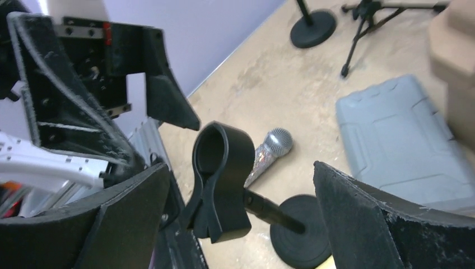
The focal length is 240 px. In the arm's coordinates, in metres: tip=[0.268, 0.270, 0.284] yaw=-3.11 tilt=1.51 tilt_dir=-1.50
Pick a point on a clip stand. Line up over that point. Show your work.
Clip stand: at (213, 216)
Spot straight below the gripper: (344, 264)
Offset right in the image ≈ -0.046 m
Offset up in the image ≈ -0.001 m
Image right, in the arm's axes = (cos(yaw), sin(yaw)) = (cos(-3.11), sin(-3.11)) = (-1.000, -0.032)
Image up, in the arm's axes = (-sin(yaw), cos(yaw)) = (0.032, -1.000)
Move = offset right × image right + offset up × image up = -0.046 × (-1.000, -0.032) + (-0.001) × (0.032, -1.000) = (0.046, 0.002) m
Goal = tip + move = (0.268, 0.270) + (0.046, 0.002) = (0.314, 0.272) m
Length of the move = √(0.046² + 0.002²) = 0.046 m
Lined up before moving (within 0.02 m)? 0.046 ≥ 0.02, so no
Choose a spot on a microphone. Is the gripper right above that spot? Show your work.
Microphone: at (278, 144)
Spot straight below the gripper: (344, 264)
Offset right in the image ≈ -0.050 m
Offset up in the image ≈ 0.184 m
Image right, in the arm's axes = (cos(yaw), sin(yaw)) = (cos(-3.11), sin(-3.11)) = (-1.000, -0.032)
Image up, in the arm's axes = (-sin(yaw), cos(yaw)) = (0.032, -1.000)
Move = offset right × image right + offset up × image up = -0.050 × (-1.000, -0.032) + 0.184 × (0.032, -1.000) = (0.056, -0.182) m
Goal = tip + move = (0.268, 0.270) + (0.056, -0.182) = (0.324, 0.088) m
Length of the move = √(0.056² + (-0.182)²) = 0.190 m
Lined up (within 0.02 m)? 0.190 ≥ 0.02, so no
